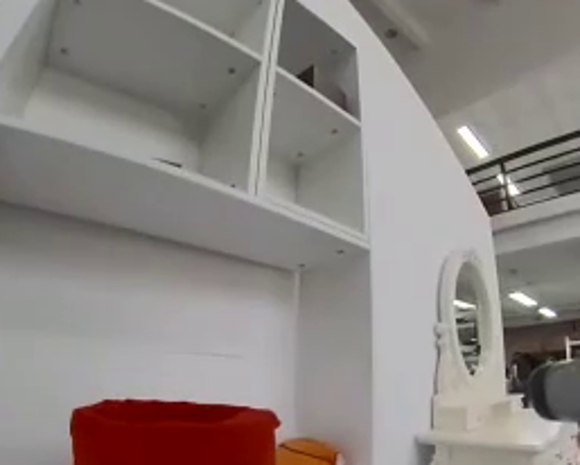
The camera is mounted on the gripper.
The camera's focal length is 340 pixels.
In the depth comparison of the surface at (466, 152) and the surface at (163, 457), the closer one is the surface at (163, 457).
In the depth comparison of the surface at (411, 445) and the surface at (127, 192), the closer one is the surface at (127, 192).
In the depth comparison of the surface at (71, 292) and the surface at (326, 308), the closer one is the surface at (71, 292).
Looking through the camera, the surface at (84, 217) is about 56.1 centimetres away.
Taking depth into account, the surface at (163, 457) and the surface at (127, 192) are 40.9 centimetres apart.
